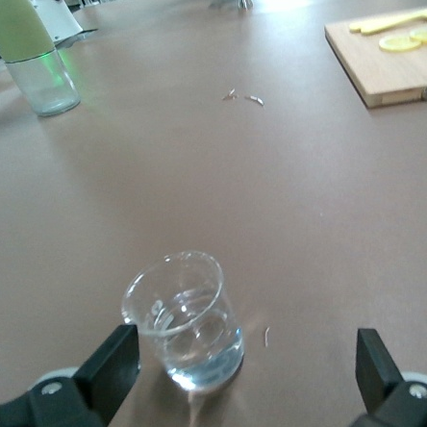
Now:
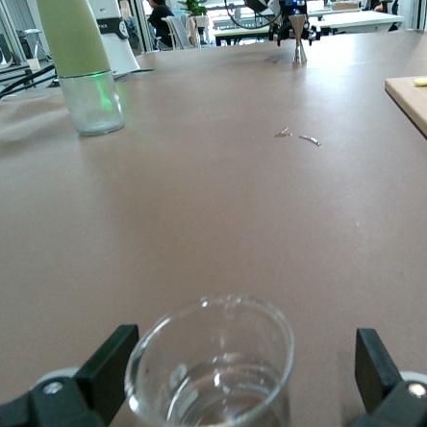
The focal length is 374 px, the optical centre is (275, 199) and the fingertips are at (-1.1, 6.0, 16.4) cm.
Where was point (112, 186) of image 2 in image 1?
[80, 167]
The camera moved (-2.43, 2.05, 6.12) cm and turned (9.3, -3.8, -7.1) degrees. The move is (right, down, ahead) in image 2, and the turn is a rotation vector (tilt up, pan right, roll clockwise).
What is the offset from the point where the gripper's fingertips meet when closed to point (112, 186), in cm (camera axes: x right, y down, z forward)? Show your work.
Match in image 1: (80, 167)
Lens distortion: small
Without the rotation = (80, 167) rotated by (-9.3, 3.8, 7.1) degrees = (113, 206)
Parallax in y = 206 - 186 = 20 px
Pixels from centre = 206 - 199 = 7 px
Depth = (focal length · move down - pixels from centre · move ahead) / parallax = (374 · 2.05 - 7 · 6.12) / 20 = (766.7 - 42.84) / 20 = 723.86 / 20 = 36.2 cm
Right of the camera ≈ -16.0 cm
Down from the camera ≈ -1.3 cm
Offset = (right, down, depth) - fingertips = (-16.0, -1.3, 36.2) - (-1.1, 6.0, 16.4) = (-14.9, -7.3, 19.8) cm
If I closed now, would that point be between the fingertips? no
